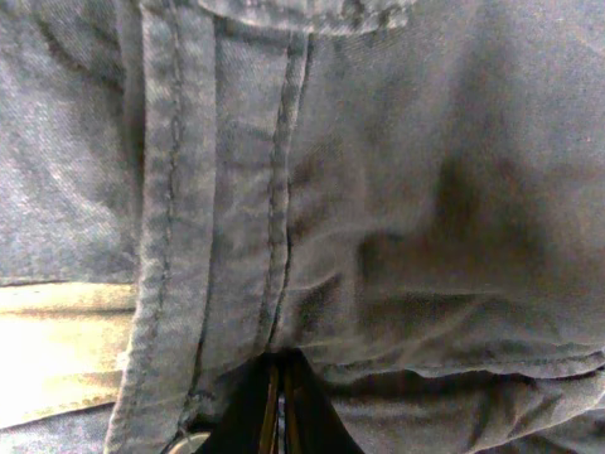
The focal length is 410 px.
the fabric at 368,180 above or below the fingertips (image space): above
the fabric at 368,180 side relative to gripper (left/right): right
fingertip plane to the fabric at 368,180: 1.2 cm
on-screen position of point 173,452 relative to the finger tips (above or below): below
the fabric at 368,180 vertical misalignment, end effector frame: 4.3 cm up
